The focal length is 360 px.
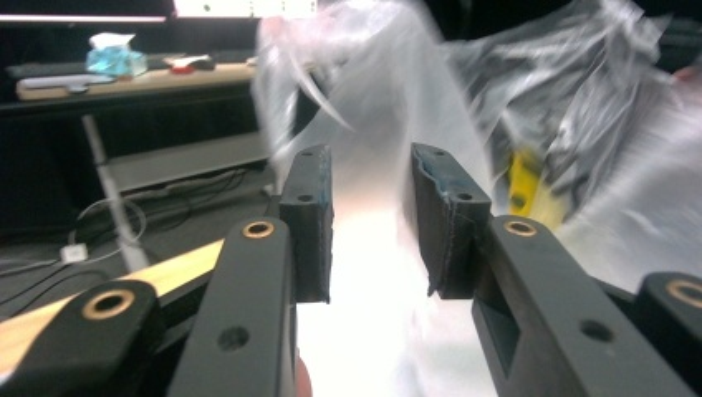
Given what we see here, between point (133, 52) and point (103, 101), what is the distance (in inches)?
13.07

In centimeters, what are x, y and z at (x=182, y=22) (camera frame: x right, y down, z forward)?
(-66.3, -69.6, 140.3)

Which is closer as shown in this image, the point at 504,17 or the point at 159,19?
the point at 504,17

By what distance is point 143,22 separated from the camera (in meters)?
1.306

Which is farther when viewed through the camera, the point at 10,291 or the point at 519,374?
the point at 10,291

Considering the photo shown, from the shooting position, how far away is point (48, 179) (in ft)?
4.591

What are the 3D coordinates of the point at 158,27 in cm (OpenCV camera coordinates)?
(-73.5, -65.4, 135.6)

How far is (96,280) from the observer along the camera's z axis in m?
1.361

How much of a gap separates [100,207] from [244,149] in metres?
0.662

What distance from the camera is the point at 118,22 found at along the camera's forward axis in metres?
1.257

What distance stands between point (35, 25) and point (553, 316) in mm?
1566

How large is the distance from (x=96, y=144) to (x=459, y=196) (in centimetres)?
160.5

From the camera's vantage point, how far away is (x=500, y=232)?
0.251 ft

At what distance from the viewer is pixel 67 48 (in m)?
1.263

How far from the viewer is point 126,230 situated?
153.9 cm

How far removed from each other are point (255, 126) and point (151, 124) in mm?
500

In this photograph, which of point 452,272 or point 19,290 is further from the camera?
point 19,290

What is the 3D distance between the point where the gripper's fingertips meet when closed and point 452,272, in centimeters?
3.5

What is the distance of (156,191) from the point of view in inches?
74.47

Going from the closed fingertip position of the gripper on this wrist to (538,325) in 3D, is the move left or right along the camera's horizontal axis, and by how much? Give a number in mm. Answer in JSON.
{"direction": "right", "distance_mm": 25}

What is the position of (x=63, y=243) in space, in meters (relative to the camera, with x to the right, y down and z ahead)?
(-1.186, 0.185, 1.468)

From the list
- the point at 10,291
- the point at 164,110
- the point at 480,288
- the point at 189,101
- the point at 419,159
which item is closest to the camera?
the point at 480,288

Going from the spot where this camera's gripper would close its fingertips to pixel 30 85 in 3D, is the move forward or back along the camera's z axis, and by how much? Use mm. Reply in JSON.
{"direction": "forward", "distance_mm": 833}

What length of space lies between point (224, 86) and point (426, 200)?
111.9cm

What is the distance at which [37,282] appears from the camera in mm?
1339

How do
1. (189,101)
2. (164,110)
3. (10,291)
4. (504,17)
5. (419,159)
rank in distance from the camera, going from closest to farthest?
(419,159) → (189,101) → (504,17) → (10,291) → (164,110)

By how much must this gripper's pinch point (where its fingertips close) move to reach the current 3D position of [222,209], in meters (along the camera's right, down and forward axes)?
(-0.661, 0.056, 1.723)
